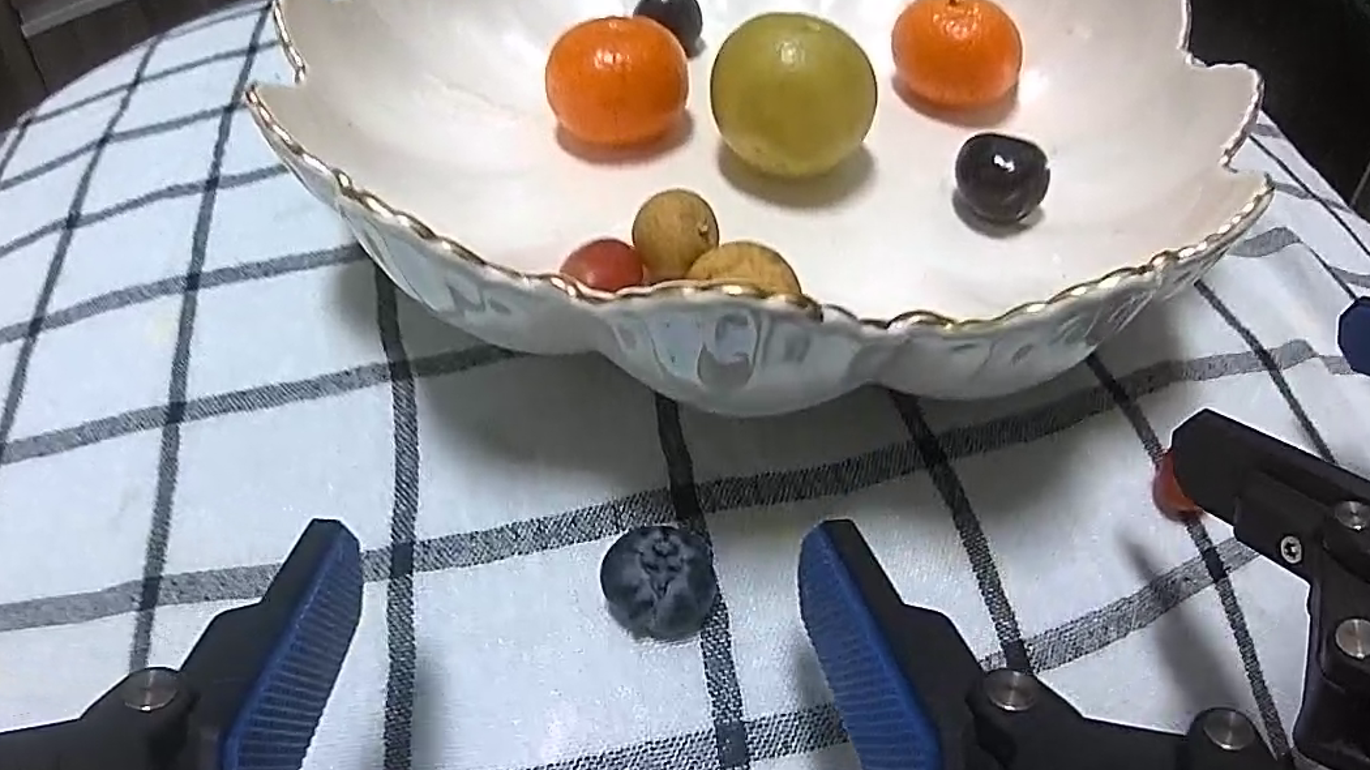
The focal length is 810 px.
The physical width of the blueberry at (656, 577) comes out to 21 mm.
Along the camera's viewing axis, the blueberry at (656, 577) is 141 mm out.
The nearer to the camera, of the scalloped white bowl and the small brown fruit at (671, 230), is the small brown fruit.
